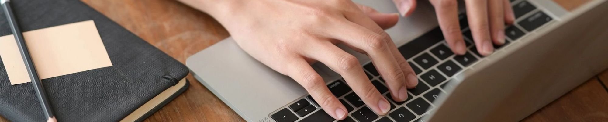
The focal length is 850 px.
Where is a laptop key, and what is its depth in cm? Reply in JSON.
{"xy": [534, 20], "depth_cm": 68.1}
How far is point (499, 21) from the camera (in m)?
0.670
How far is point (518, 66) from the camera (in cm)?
53.3
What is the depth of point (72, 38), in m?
0.619
